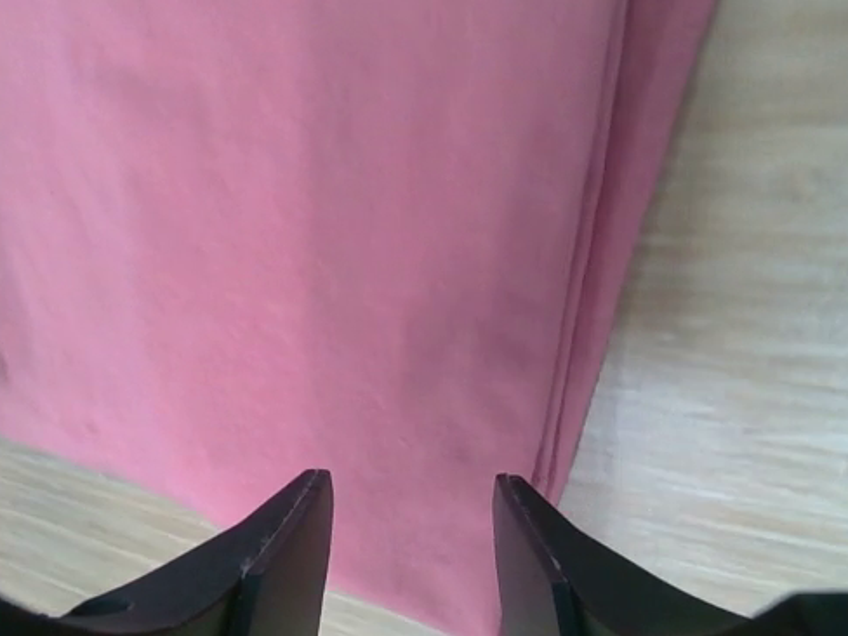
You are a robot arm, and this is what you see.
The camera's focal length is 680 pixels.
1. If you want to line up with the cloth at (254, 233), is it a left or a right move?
left
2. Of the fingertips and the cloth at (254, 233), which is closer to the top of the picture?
the cloth at (254, 233)
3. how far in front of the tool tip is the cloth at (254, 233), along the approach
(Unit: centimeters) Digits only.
7.3
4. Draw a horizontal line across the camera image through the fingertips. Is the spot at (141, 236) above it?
yes
